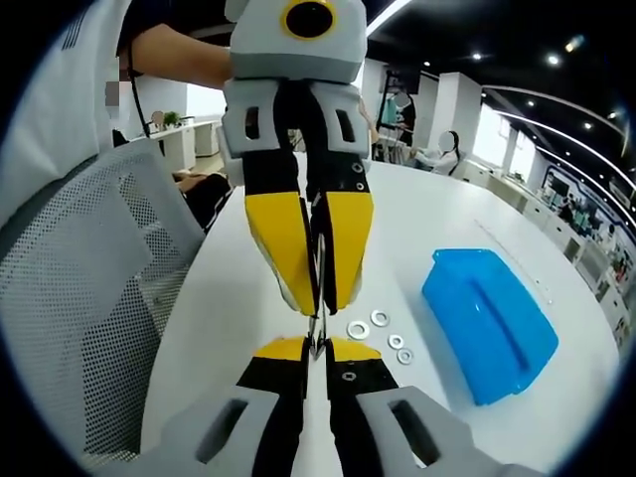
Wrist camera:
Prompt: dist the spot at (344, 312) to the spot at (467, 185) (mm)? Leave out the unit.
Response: 982

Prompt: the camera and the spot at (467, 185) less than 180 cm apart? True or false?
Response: true

